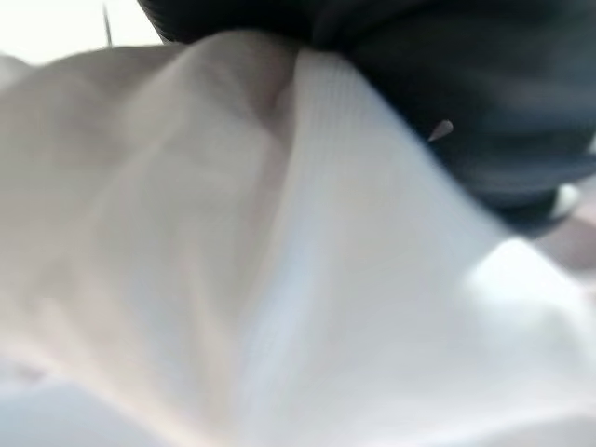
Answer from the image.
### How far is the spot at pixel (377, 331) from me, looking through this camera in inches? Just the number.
2.7

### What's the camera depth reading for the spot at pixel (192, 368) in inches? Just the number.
2.9

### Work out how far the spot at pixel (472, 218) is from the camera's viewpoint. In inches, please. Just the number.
2.6

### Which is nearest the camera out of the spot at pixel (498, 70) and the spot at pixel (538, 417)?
spot at pixel (498, 70)

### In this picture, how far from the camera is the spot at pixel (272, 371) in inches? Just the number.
2.6

